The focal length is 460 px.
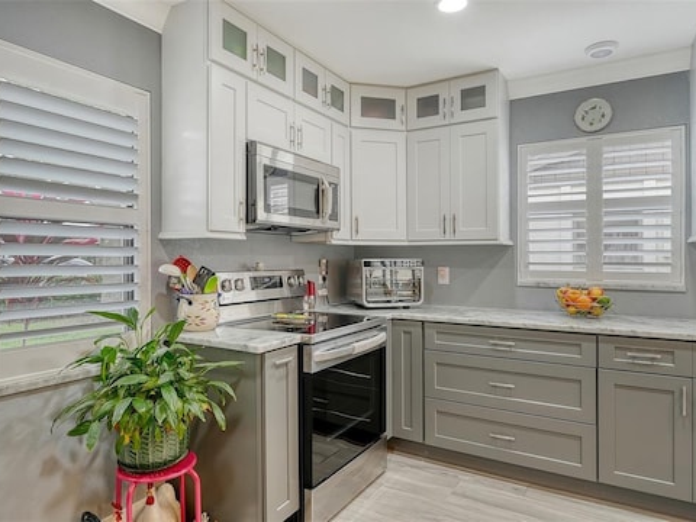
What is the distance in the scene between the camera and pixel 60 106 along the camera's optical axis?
6.15ft

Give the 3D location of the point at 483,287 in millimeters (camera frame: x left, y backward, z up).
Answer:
(-996, -3394, -197)

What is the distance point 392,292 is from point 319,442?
1.30m

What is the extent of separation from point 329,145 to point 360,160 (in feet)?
1.08

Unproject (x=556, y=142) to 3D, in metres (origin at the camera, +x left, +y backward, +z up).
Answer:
(-1.42, -3.16, 0.81)

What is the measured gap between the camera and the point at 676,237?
2.83 meters

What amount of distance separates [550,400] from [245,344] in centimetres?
175

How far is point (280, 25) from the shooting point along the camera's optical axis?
246 centimetres

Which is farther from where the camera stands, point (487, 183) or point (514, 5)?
point (487, 183)

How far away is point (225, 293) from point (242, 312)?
184 millimetres

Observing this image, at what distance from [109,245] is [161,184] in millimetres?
414

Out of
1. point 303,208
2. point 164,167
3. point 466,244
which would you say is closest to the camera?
point 164,167

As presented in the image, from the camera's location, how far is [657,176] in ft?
9.45

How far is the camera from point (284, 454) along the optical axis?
206 centimetres

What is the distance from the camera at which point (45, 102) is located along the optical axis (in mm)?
1834

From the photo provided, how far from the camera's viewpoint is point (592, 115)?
3.05m

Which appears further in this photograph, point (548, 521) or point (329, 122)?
point (329, 122)

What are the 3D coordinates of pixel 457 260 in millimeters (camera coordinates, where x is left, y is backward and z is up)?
(-829, -3498, 6)

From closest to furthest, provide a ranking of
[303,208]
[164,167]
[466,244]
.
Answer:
[164,167] < [303,208] < [466,244]

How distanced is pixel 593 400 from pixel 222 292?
83.2 inches

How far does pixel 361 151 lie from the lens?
3291mm

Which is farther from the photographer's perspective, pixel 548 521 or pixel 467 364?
pixel 467 364

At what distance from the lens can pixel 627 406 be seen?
7.90 feet
